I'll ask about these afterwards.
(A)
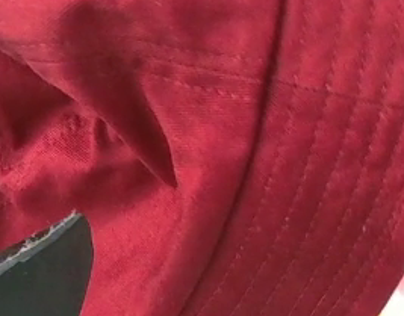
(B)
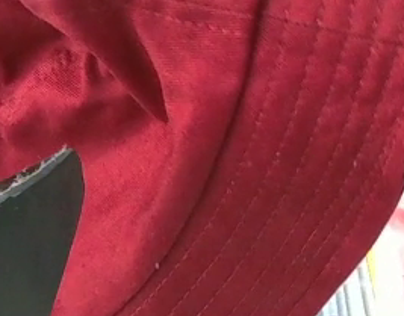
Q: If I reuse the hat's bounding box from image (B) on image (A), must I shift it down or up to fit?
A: Down
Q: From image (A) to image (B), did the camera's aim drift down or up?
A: Down
